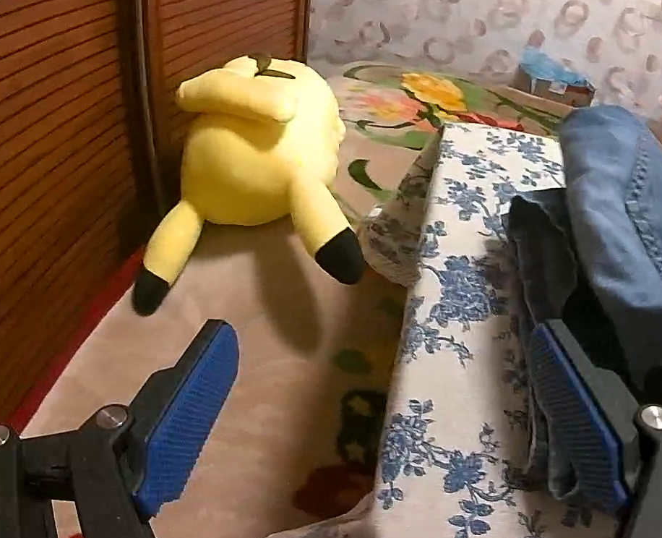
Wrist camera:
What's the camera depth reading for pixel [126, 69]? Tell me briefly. About 591 millimeters.
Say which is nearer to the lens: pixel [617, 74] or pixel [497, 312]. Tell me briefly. It looks like pixel [497, 312] is nearer.
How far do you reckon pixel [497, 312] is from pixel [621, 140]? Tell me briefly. Around 128 millimeters.
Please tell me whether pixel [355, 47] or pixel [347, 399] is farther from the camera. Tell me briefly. It would be pixel [355, 47].
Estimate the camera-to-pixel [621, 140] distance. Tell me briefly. 209 millimeters from the camera.
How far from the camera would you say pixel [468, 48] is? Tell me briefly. Approximately 1830 millimeters.
